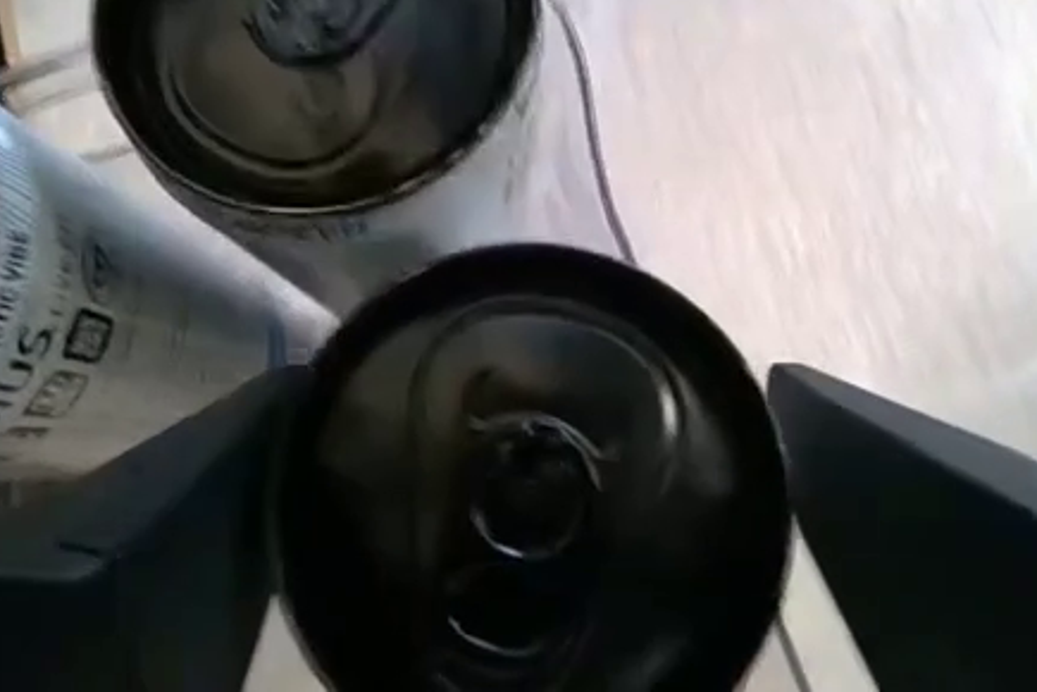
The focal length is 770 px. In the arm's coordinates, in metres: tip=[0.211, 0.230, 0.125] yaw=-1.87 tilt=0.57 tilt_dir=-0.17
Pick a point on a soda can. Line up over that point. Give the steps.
Soda can: pixel (342, 68)
Going straight down, the gripper lands at: (550, 394)
Offset right in the picture ≈ -0.025 m
Offset up in the picture ≈ 0.037 m
Picture right, in the arm's axes = (cos(yaw), sin(yaw)) = (cos(-1.87), sin(-1.87)) = (-0.295, -0.956)
Picture up, in the arm's axes = (-sin(yaw), cos(yaw)) = (0.956, -0.295)
Move = offset right · picture right + offset up · picture up = -0.025 · (-0.295, -0.956) + 0.037 · (0.956, -0.295) = (0.043, 0.013) m
New position = tip + move = (0.211, 0.230) + (0.043, 0.013) = (0.254, 0.243) m
Distance to move = √(0.043² + 0.013²) = 0.045 m
Lined up already (within 0.02 m)? 0.045 ≥ 0.02, so no
